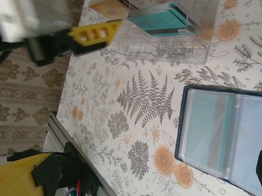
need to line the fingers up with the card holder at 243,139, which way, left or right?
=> From what I can see, right.
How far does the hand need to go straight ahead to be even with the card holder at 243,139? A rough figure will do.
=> 10cm in the pointing direction.
